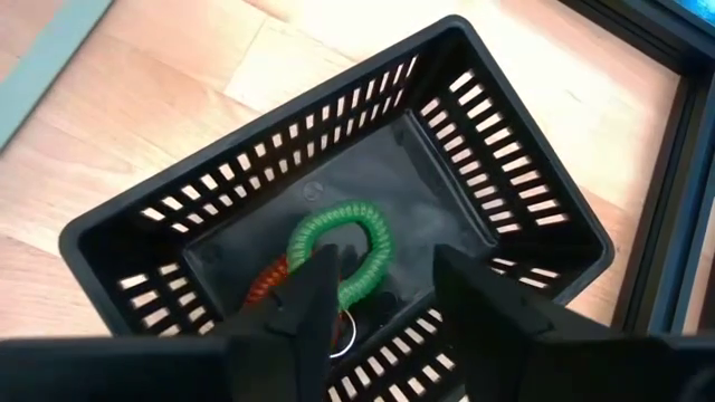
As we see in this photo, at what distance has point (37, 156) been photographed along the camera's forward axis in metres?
0.150

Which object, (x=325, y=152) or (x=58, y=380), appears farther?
(x=325, y=152)

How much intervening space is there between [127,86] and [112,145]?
2.8cm

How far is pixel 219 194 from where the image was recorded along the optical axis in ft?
0.455

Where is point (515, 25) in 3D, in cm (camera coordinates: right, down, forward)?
(9.2, -10.1, 20.7)

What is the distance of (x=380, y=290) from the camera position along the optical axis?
169 millimetres

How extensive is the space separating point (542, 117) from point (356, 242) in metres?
0.128

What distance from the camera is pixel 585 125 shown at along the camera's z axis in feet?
0.684

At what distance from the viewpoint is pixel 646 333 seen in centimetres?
18.1

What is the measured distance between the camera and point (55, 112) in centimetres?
15.4

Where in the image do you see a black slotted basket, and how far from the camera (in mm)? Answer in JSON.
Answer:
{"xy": [146, 225], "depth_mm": 123}

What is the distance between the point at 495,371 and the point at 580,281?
0.085 metres

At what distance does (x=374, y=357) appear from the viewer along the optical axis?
0.155 meters

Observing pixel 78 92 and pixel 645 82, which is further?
pixel 645 82

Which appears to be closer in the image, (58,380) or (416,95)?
(58,380)

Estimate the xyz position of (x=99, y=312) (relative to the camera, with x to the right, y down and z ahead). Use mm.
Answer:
(-72, 32, 101)

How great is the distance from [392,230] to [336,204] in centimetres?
3.0

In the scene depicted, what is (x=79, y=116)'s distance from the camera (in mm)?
155
